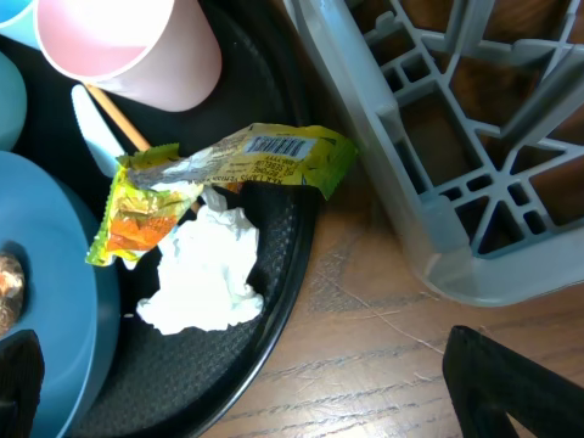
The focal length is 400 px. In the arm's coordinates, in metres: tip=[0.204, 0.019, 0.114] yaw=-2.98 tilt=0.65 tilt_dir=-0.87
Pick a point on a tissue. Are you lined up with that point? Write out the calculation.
Tissue: at (207, 299)
Spot straight below the gripper: (329, 309)
Error right in the image ≈ -0.061 m
Error up in the image ≈ 0.004 m
Image right, in the arm's axes = (cos(yaw), sin(yaw)) = (cos(-2.98), sin(-2.98)) = (-0.987, -0.161)
Image up, in the arm's axes = (-sin(yaw), cos(yaw)) = (0.161, -0.987)
Move = error right · image right + error up · image up = -0.061 · (-0.987, -0.161) + 0.004 · (0.161, -0.987) = (0.061, 0.006) m
New position = tip + move = (0.204, 0.019) + (0.061, 0.006) = (0.265, 0.025) m
Length of the move = √(0.061² + 0.006²) = 0.061 m
Lined up (within 0.02 m)? 0.061 ≥ 0.02, so no
